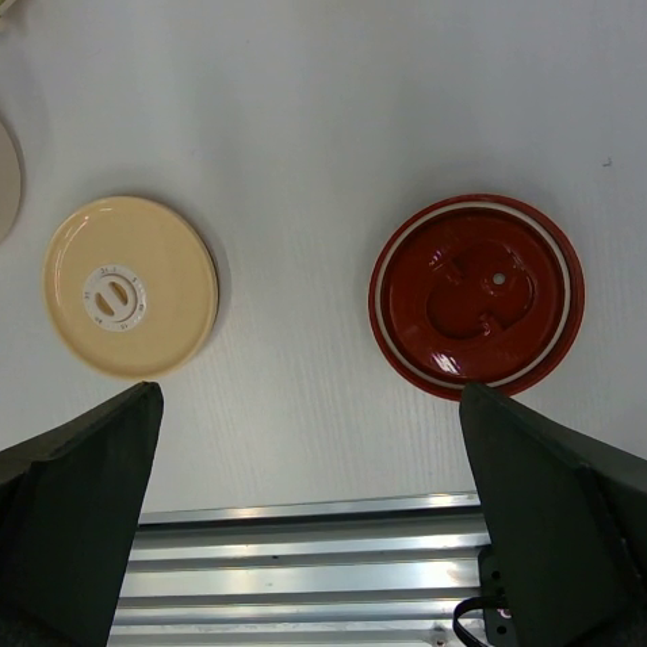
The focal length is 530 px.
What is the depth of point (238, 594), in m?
0.371
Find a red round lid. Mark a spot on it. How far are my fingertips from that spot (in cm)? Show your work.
Where the fingertips would meet: at (309, 397), depth ≈ 14.9 cm
Red round lid: at (477, 284), depth ≈ 30.1 cm
Ahead = object depth - fingertip depth = 30.1 - 14.9 = 15.2 cm
Right of the fingertips ≈ 9.4 cm
Down from the fingertips ≈ -4.4 cm
Distance = √(ahead² + right² + down²) = √(15.2² + 9.4² + (-4.4)²) = 18.4 cm
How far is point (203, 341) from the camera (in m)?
0.328
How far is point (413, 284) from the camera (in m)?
0.304
